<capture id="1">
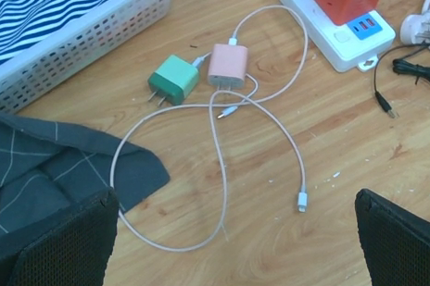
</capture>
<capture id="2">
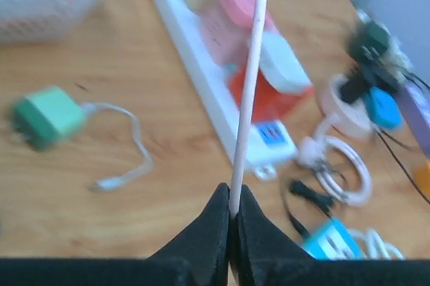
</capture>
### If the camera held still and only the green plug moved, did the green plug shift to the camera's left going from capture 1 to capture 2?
yes

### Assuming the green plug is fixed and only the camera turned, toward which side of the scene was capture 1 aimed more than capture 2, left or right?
left

